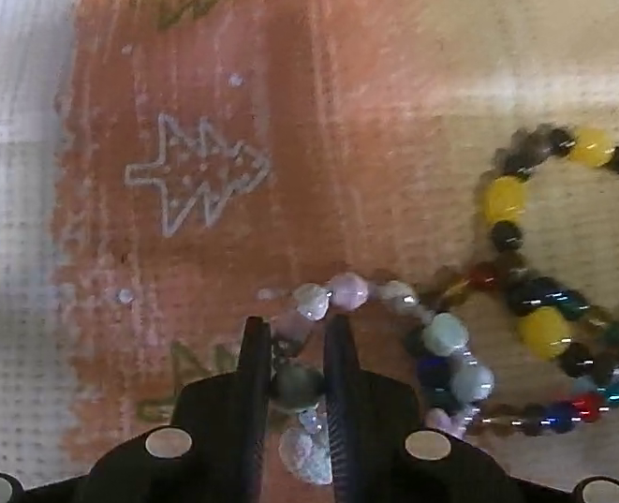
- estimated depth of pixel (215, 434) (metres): 0.08
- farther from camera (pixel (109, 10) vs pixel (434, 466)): pixel (109, 10)
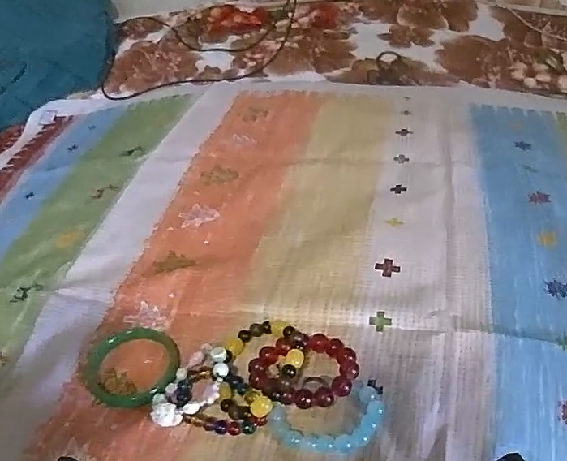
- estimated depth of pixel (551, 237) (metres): 0.41
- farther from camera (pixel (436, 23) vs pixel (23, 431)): pixel (436, 23)
